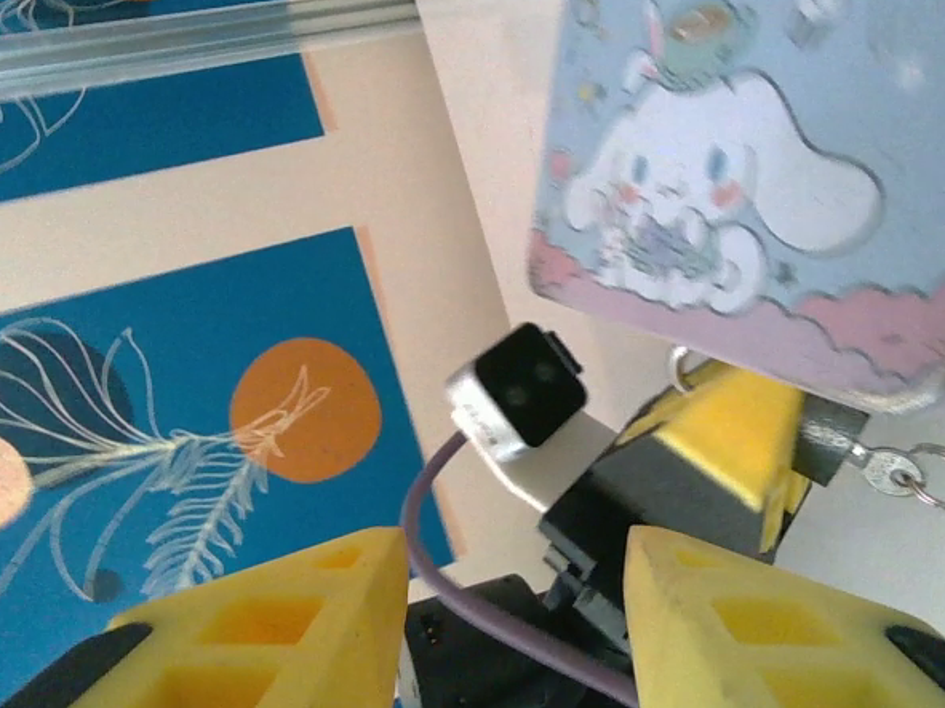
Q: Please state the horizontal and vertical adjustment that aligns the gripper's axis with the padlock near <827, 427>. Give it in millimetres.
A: Go 87 millimetres to the right and 29 millimetres down.
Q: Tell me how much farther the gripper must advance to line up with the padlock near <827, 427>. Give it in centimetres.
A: 8 centimetres from the fingertips.
